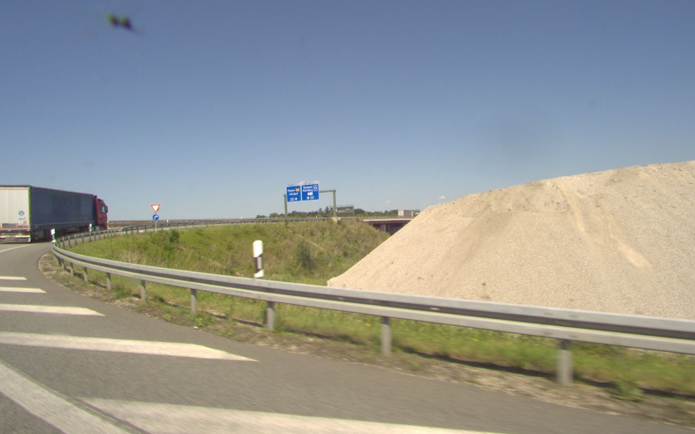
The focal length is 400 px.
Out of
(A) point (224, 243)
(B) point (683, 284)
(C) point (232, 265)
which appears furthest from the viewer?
(A) point (224, 243)

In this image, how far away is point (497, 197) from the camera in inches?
1296

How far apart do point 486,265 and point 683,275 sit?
33.1 ft

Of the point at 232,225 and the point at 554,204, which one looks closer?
the point at 554,204

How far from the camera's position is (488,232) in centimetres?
2926

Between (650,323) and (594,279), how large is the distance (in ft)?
11.4

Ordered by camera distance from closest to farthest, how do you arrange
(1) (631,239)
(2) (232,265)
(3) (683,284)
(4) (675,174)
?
(3) (683,284) → (1) (631,239) → (4) (675,174) → (2) (232,265)

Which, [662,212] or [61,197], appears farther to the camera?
[61,197]

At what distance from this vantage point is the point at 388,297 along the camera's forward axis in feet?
96.0

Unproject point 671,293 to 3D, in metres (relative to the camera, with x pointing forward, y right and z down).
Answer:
(21.33, 16.88, 3.83)

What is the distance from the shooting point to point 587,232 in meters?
26.3

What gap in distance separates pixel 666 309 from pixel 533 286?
241 inches

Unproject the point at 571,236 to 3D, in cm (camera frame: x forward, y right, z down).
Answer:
(2620, 1437, 123)

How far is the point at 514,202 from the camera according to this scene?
102ft

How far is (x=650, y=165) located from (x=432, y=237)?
55.1 ft

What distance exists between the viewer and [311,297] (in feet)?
111

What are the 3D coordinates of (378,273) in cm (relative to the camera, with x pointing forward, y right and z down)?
(3365, 258, 459)

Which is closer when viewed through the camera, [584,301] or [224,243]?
[584,301]

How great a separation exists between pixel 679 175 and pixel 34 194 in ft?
152

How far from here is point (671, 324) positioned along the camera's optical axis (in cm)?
1979

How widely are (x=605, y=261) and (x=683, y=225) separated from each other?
5.99 meters

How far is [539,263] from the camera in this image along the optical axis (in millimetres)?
24983

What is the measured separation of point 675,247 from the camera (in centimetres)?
2387
